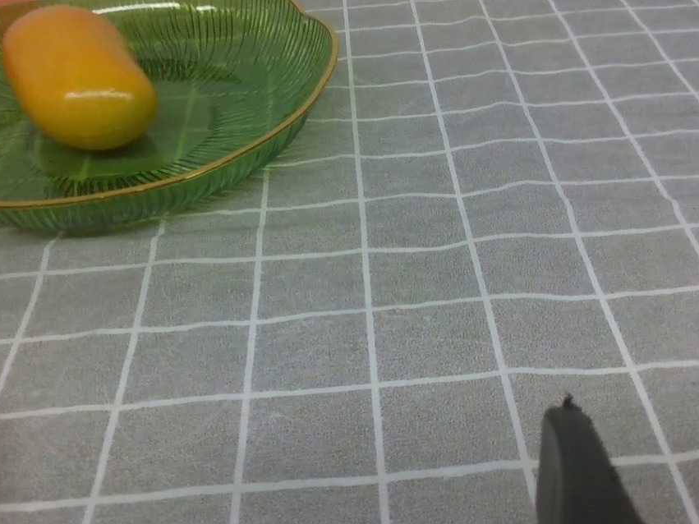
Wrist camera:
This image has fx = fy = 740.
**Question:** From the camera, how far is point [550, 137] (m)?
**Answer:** Approx. 0.396 metres.

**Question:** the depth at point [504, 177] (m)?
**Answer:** Approx. 0.373 metres.

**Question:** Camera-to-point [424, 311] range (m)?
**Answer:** Approx. 0.305 metres.

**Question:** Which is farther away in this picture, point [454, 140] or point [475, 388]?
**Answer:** Point [454, 140].

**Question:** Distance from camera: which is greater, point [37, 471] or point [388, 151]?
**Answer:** Point [388, 151].

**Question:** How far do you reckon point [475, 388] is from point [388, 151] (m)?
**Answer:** Approx. 0.167 metres.

